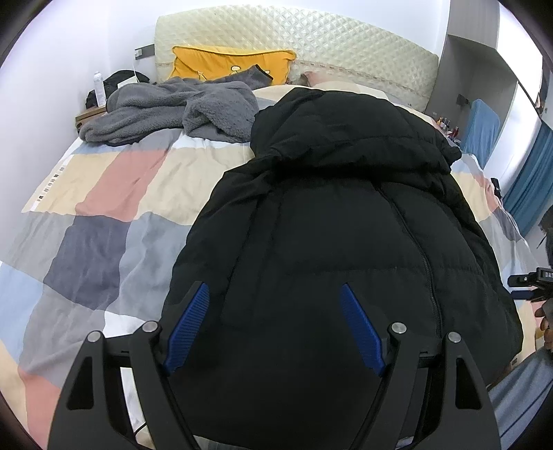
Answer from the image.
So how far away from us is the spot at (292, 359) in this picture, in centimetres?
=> About 13.5 cm.
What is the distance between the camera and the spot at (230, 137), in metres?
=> About 0.456 m.
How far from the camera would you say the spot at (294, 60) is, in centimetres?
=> About 87.4 cm.
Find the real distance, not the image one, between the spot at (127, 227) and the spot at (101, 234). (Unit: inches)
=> About 2.0 in.
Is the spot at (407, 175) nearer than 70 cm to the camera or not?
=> Yes.
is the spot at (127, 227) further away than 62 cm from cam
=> No.
